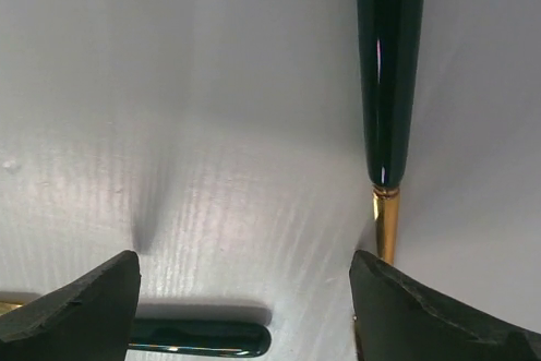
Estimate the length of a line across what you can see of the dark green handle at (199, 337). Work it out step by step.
Actual size ≈ 1.4 cm
Edges: (199, 353), (201, 320)
Size in pixels = √((201 − 199)² + (353 − 320)²) = 33 px
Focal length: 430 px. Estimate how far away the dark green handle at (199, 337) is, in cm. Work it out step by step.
Distance from the camera = focal length × actual size ÷ size in pixels = 430 × 1.4 ÷ 33 = 18.2 cm
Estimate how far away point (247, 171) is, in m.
0.13
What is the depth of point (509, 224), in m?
0.14
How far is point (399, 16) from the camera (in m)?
0.09
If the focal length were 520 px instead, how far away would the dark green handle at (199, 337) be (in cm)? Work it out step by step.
Distance from the camera = focal length × actual size ÷ size in pixels = 520 × 1.4 ÷ 33 = 22.1 cm
